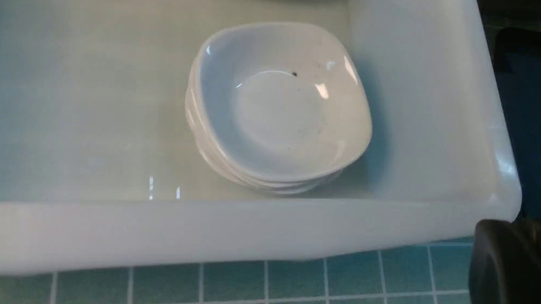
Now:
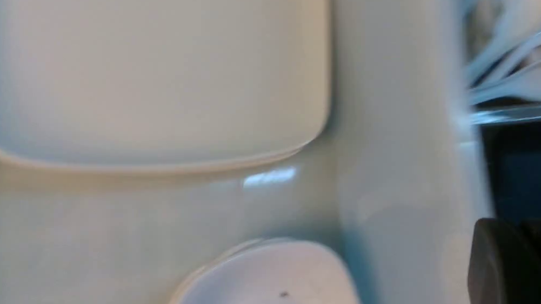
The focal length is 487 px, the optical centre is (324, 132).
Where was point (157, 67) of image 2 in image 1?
out of view
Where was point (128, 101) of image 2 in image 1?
out of view
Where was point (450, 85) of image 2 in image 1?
out of view
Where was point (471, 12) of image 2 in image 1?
out of view
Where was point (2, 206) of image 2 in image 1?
out of view
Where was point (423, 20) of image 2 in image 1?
out of view
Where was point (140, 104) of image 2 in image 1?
out of view
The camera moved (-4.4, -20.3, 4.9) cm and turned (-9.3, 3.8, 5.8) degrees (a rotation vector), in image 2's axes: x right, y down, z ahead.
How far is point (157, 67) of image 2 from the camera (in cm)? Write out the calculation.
In image 1: out of view, so can't triangulate
Estimated depth ≈ 33.8 cm
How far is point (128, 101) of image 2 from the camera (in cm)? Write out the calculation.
In image 1: out of view, so can't triangulate
Estimated depth ≈ 32.7 cm
